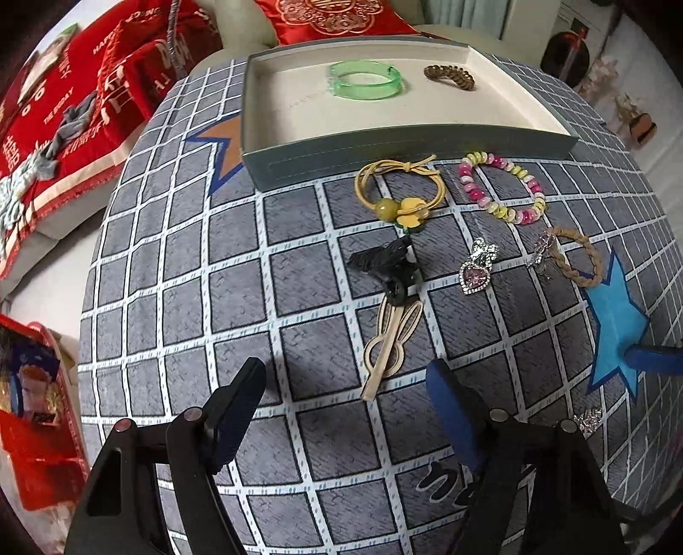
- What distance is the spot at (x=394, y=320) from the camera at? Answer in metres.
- ~0.128 m
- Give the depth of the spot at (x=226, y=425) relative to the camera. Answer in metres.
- ~0.071 m
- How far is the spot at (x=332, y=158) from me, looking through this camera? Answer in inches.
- ~5.7 in
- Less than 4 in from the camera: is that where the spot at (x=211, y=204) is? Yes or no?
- No
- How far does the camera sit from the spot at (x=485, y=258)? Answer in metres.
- ~0.128 m
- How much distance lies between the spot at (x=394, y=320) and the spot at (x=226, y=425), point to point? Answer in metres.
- ~0.089 m
